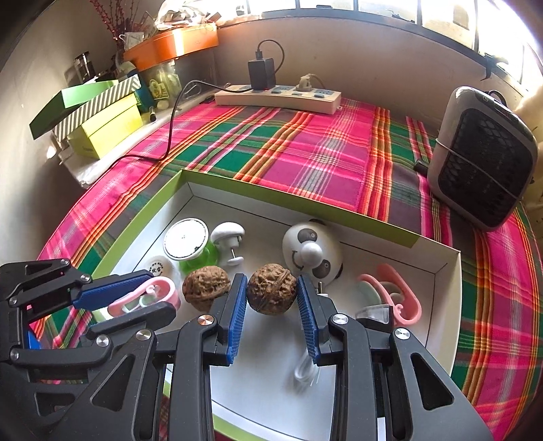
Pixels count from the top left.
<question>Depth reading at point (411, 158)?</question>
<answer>224 mm</answer>
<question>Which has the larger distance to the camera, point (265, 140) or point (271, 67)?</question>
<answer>point (271, 67)</answer>
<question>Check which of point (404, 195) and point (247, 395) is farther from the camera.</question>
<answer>point (404, 195)</answer>
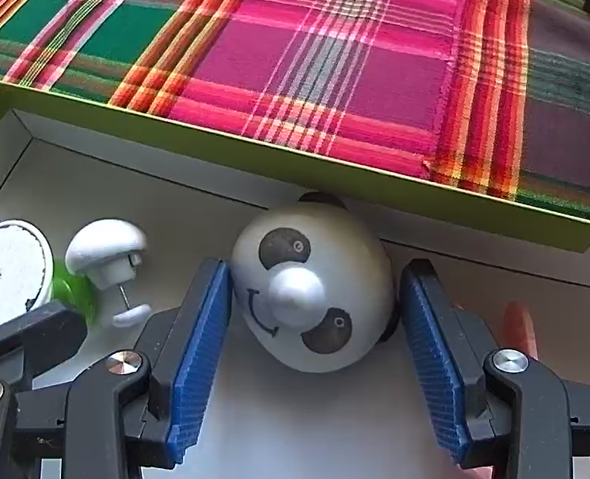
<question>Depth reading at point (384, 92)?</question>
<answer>167 mm</answer>
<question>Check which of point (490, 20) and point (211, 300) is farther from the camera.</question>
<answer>point (490, 20)</answer>
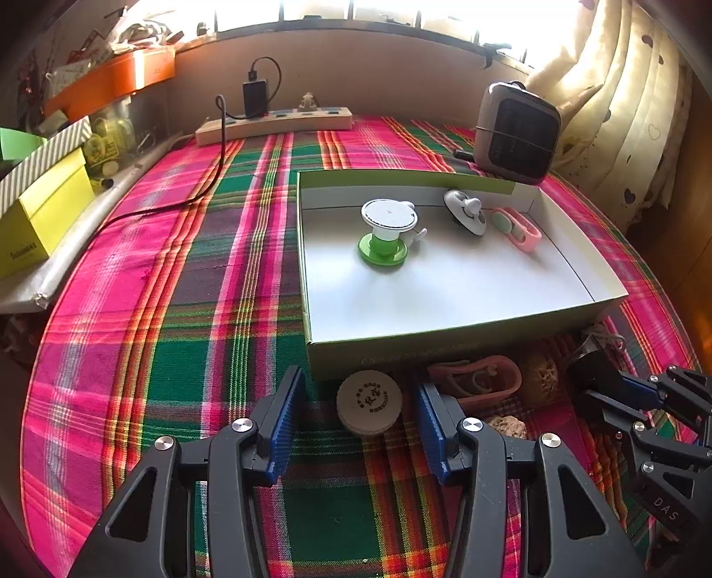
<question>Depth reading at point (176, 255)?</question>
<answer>174 mm</answer>
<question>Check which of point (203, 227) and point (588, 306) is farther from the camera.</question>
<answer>point (203, 227)</answer>
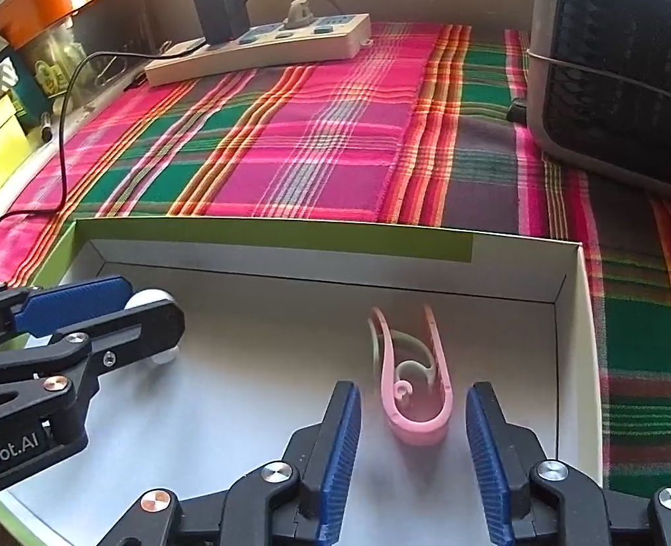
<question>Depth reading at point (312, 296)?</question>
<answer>169 mm</answer>
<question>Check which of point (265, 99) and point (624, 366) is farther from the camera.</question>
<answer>point (265, 99)</answer>
